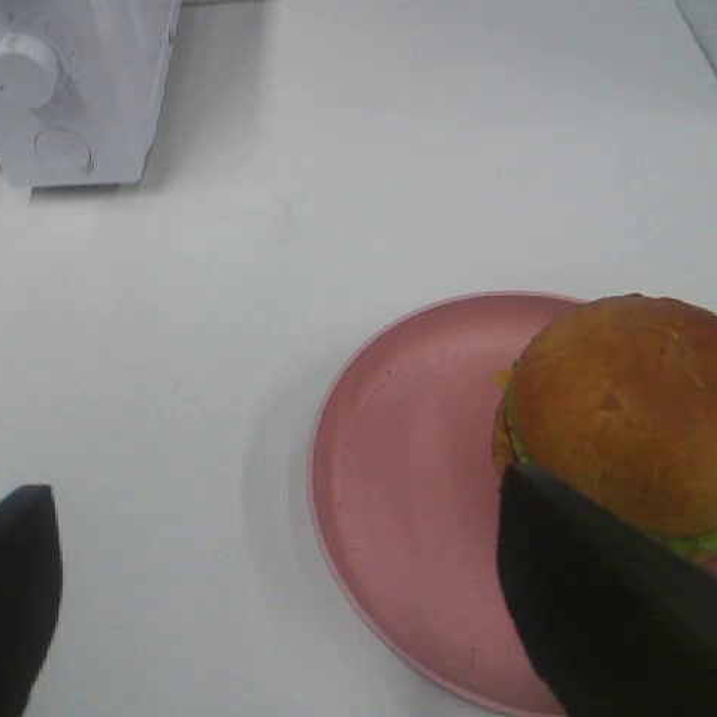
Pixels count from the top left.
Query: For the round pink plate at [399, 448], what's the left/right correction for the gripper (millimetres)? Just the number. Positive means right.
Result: +67
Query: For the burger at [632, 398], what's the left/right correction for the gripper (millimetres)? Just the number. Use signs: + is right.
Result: +133
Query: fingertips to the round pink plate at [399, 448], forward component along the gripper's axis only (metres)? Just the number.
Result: 0.234
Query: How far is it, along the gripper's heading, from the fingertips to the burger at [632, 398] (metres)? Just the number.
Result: 0.152
